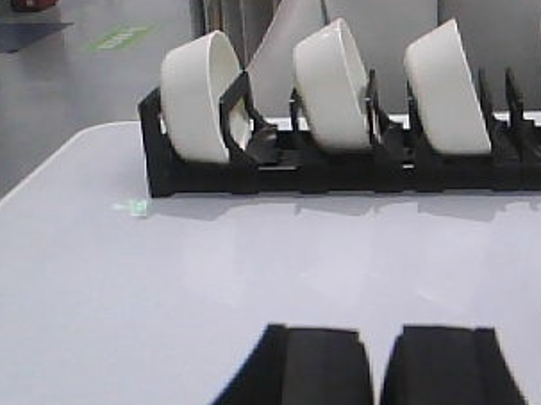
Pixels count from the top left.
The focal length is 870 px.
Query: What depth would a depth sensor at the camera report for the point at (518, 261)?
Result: The camera is 22.6 inches from the point at (518, 261).
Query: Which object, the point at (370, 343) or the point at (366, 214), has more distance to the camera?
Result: The point at (366, 214) is further away.
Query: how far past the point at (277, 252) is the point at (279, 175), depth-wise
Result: Roughly 3.7 inches farther from the camera.
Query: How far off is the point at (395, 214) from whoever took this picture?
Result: The point at (395, 214) sits about 26.1 inches away.
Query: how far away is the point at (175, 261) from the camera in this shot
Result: Approximately 24.3 inches.
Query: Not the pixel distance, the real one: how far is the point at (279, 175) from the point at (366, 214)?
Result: ~3.4 inches
